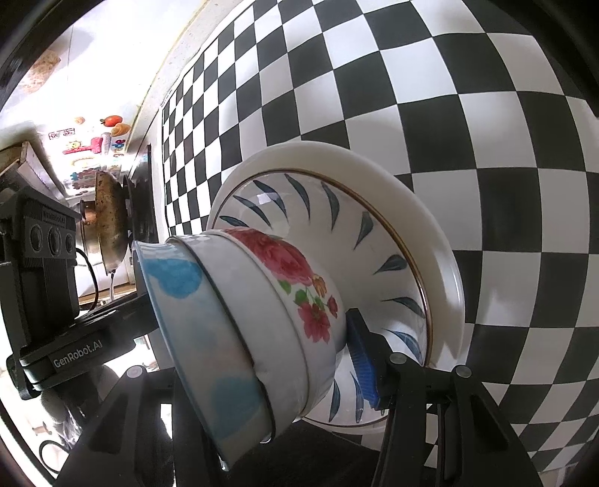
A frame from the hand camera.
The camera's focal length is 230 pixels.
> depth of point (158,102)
29.9 cm
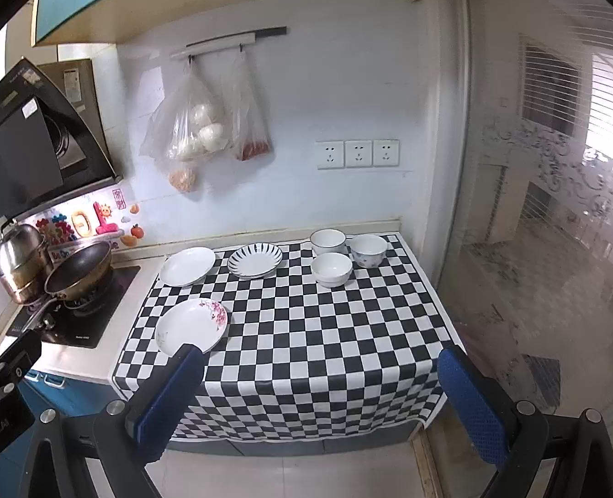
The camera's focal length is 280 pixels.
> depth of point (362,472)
82.6 cm
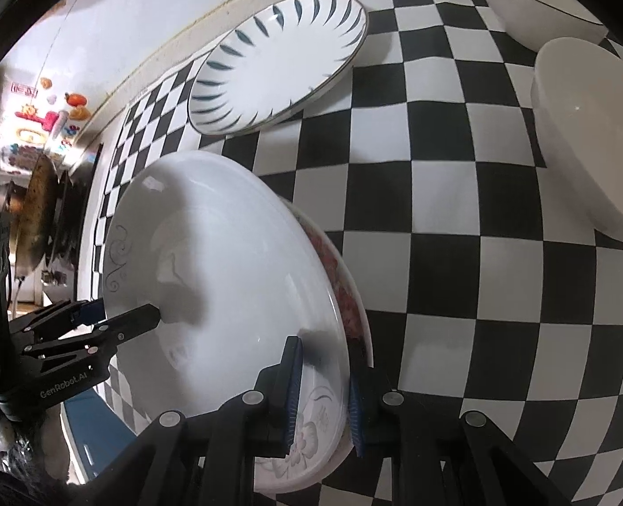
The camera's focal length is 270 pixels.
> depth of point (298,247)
10.9 cm
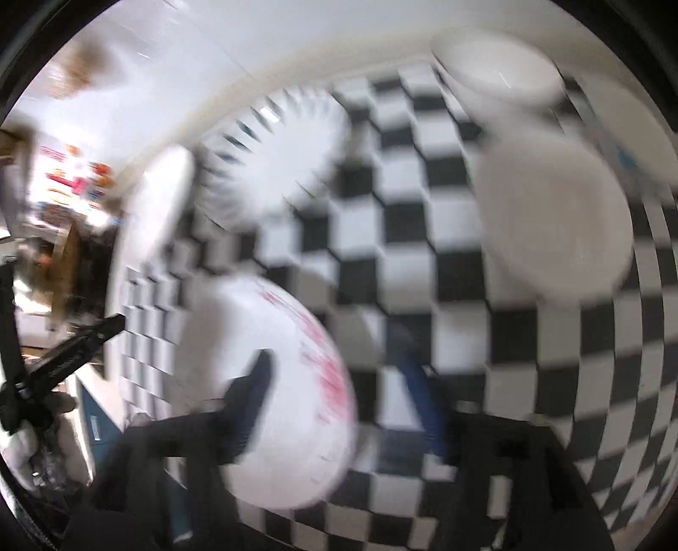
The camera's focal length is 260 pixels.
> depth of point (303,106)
25.0 cm
